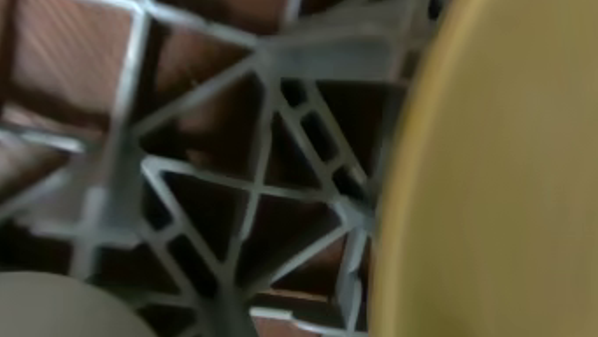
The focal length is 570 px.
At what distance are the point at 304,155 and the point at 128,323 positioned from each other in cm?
6.5

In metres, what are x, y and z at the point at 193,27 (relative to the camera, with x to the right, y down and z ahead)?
(-0.028, -0.038, 0.157)

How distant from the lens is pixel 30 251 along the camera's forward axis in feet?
0.525

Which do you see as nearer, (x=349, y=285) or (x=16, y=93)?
(x=16, y=93)

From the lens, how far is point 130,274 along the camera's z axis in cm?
16.2

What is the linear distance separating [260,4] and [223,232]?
0.067 meters

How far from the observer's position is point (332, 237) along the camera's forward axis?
172 mm

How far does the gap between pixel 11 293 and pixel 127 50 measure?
0.069 meters

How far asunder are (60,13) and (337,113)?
0.262ft

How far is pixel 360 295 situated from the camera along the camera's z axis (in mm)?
176

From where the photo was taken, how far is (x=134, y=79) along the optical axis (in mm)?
157

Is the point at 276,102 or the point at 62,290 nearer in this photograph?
the point at 62,290

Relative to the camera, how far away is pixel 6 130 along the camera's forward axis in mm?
144

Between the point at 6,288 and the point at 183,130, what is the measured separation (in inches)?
2.34

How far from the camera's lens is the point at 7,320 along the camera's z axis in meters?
0.125

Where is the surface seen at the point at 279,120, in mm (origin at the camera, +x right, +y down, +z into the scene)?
(-5, -14, 164)

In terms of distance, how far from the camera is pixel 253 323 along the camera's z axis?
157 mm

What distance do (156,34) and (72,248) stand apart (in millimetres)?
63

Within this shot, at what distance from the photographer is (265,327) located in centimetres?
17.4

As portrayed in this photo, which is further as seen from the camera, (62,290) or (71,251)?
(71,251)

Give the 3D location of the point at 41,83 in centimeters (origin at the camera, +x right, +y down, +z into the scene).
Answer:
(-6.9, -2.3, 15.7)
